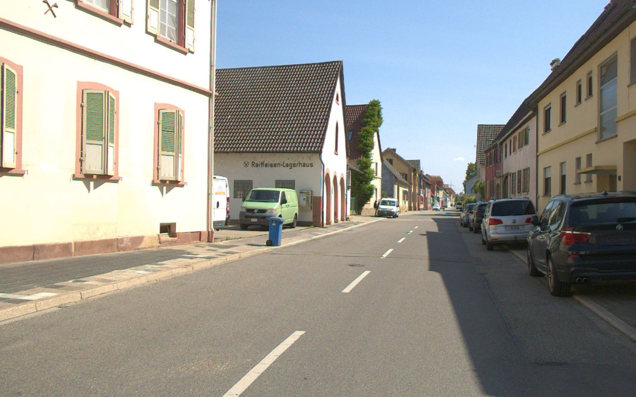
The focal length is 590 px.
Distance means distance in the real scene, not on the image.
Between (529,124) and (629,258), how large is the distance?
27.2m

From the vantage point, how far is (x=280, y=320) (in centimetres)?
742

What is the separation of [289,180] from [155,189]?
1726cm

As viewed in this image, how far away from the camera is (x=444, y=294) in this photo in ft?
32.4

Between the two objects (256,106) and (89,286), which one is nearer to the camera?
(89,286)

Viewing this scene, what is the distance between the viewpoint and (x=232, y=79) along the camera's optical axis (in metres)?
39.5

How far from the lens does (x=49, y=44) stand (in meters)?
12.6

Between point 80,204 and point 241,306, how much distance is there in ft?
22.1

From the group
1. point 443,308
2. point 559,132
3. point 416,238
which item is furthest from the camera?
point 559,132

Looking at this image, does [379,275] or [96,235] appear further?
[96,235]

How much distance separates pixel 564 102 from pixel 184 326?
23.7m

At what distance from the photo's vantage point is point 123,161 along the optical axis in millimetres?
14868

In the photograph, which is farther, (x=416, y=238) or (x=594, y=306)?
(x=416, y=238)

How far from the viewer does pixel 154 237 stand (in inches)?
629

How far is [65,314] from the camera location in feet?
25.1

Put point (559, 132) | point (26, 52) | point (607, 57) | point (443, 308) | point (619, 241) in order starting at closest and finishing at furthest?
1. point (443, 308)
2. point (619, 241)
3. point (26, 52)
4. point (607, 57)
5. point (559, 132)

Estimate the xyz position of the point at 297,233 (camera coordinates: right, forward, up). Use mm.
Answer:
(-908, 26436, -1503)

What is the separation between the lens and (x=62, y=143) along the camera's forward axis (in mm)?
12920

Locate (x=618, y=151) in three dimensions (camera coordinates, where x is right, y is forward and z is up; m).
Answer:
(9.64, 18.62, 1.45)

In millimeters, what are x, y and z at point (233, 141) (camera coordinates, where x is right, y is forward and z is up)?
(-4857, 34002, 3143)

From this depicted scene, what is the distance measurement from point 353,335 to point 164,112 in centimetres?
1114

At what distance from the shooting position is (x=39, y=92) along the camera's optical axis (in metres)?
12.3

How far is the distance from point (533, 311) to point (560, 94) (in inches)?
807
